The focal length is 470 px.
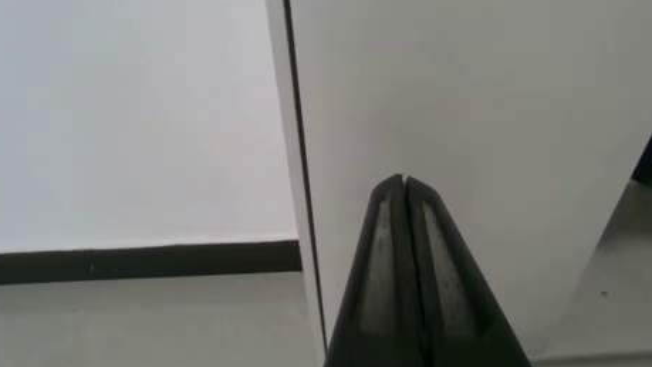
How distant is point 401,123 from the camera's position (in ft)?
0.90

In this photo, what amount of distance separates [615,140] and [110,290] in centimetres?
71.7

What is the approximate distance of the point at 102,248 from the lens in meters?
0.72

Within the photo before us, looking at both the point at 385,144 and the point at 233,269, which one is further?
the point at 233,269

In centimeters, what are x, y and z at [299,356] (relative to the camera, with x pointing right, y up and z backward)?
(-3.6, -23.8, -63.9)

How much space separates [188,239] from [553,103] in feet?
1.88

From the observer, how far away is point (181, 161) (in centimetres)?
62.6

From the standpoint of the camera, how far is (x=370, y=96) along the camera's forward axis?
0.26m

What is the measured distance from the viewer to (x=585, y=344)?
483 mm

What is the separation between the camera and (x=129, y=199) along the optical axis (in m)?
0.67

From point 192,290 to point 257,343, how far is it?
144 mm

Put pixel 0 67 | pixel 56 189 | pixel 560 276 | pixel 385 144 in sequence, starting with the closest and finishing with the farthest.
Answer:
pixel 385 144
pixel 560 276
pixel 0 67
pixel 56 189

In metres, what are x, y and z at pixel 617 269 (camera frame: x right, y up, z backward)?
(0.368, -0.108, -0.554)

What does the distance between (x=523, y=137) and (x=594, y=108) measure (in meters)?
0.04

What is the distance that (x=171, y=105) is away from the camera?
1.887 ft

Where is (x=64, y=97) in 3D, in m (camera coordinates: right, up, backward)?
(-0.299, 0.098, -0.572)

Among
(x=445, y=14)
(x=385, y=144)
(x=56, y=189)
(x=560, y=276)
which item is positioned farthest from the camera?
(x=56, y=189)

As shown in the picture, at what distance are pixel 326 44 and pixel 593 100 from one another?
16.2 cm

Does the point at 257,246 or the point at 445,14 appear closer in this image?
the point at 445,14

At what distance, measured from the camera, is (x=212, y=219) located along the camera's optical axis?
690mm

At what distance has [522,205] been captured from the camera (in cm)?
32.1

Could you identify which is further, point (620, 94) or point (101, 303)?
point (101, 303)

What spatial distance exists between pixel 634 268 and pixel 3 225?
2.821ft
